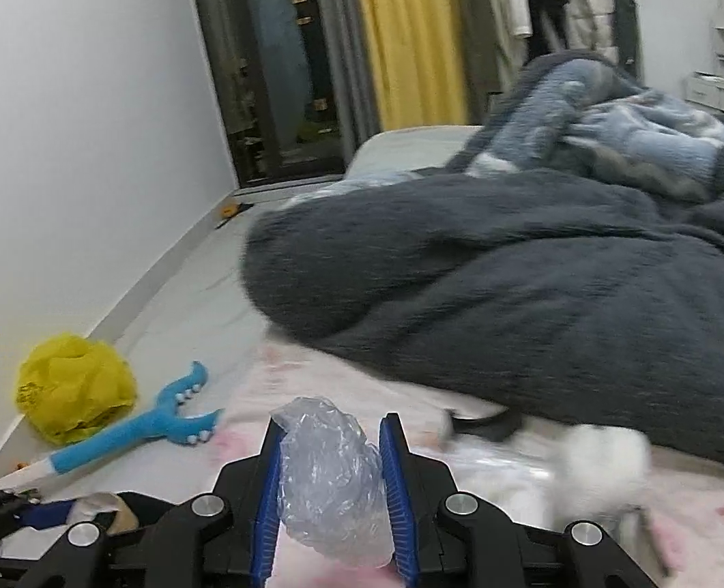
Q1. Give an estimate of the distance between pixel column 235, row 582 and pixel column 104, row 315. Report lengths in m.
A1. 1.44 meters

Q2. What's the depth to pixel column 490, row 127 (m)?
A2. 0.52 meters

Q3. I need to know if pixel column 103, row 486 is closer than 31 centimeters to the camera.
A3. no

